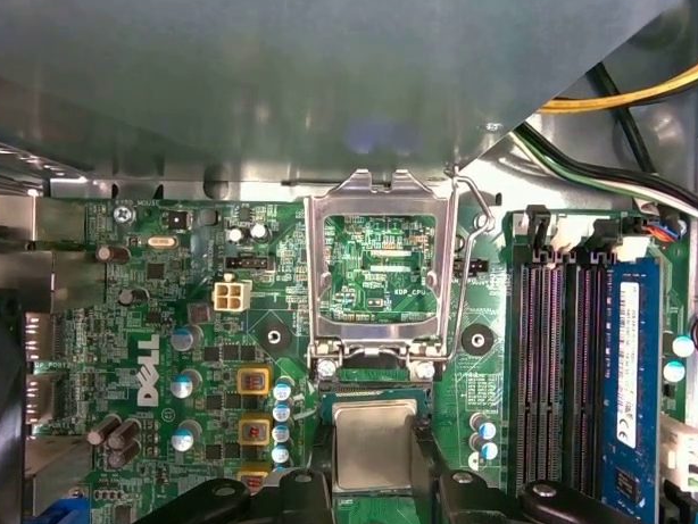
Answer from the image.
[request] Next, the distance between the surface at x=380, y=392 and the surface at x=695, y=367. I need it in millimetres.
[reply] 125 millimeters
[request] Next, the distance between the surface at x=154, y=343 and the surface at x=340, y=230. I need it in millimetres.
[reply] 80 millimeters
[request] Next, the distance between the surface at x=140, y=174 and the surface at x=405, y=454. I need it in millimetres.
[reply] 137 millimeters
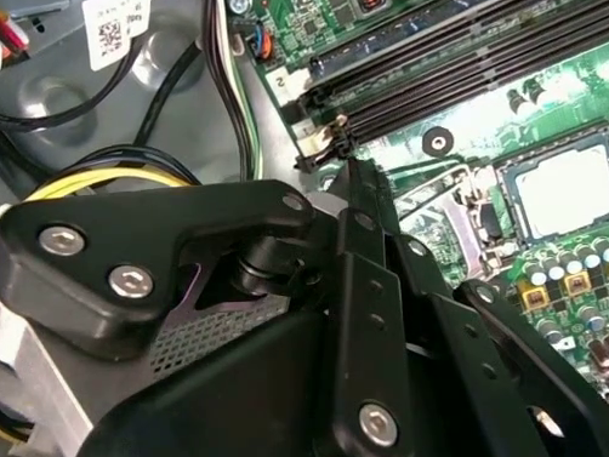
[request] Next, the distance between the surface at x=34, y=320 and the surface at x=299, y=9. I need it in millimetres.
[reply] 128 millimeters
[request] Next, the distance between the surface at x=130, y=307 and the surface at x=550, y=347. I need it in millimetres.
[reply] 93 millimeters
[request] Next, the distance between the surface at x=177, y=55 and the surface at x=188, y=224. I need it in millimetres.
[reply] 112 millimeters
